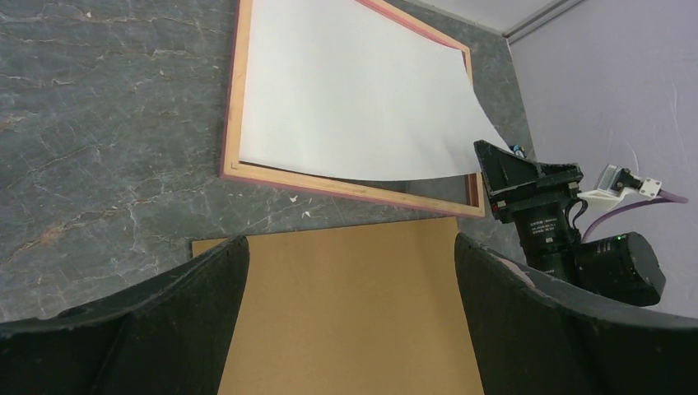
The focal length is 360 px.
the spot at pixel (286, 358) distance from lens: 38.9 centimetres.
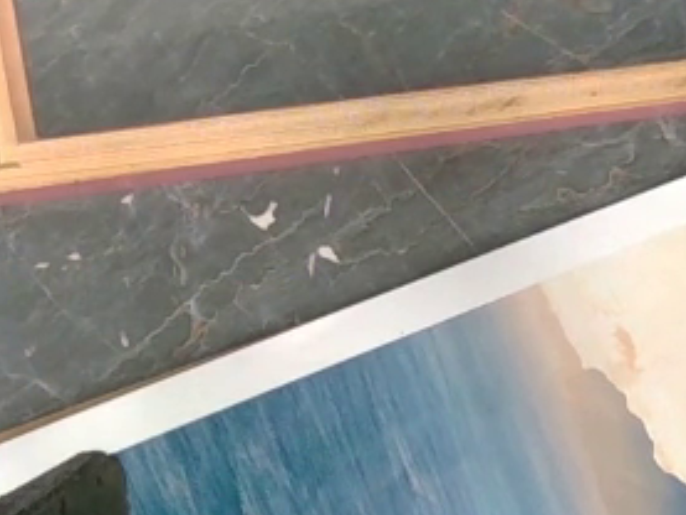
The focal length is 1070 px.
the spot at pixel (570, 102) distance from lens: 38.8 centimetres.
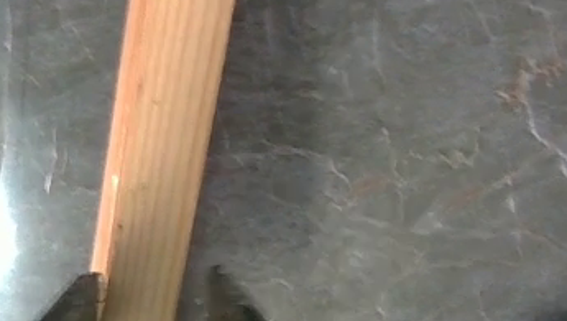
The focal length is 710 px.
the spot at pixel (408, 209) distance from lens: 16.7 centimetres.
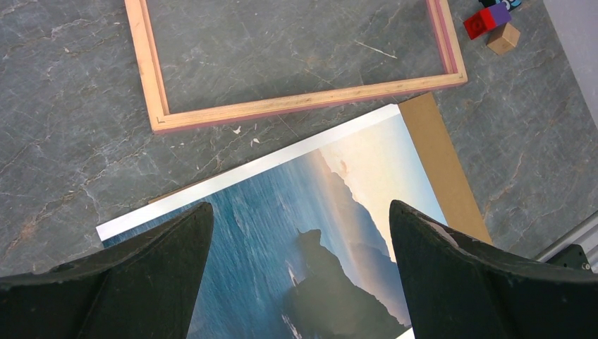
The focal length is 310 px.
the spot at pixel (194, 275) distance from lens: 12.2 centimetres.
